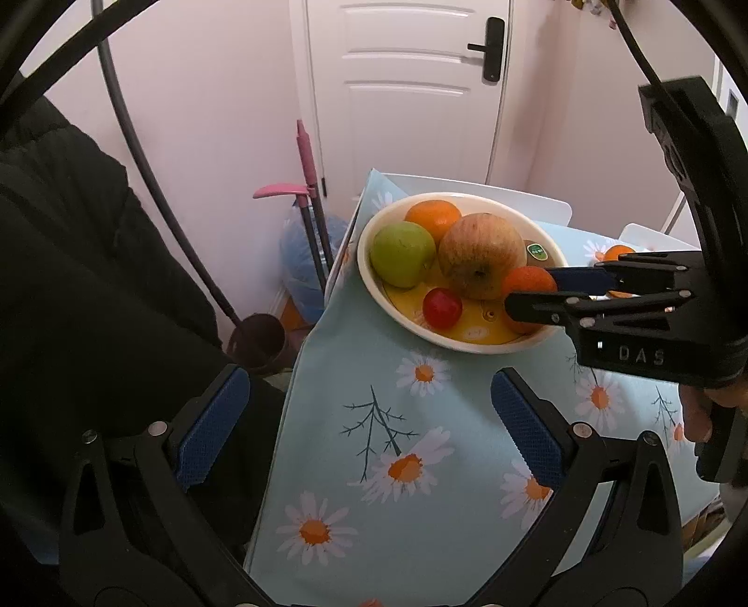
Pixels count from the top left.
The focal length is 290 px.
Prompt: Tell me the distance from the camera to the green apple.
Response: 0.22 meters

Prompt: Tell me the distance from the camera to the small red fruit @ (442, 306).
Response: 0.21 meters

Prompt: Tell me the distance from the camera to the light blue daisy cloth.
Response: 0.15 meters

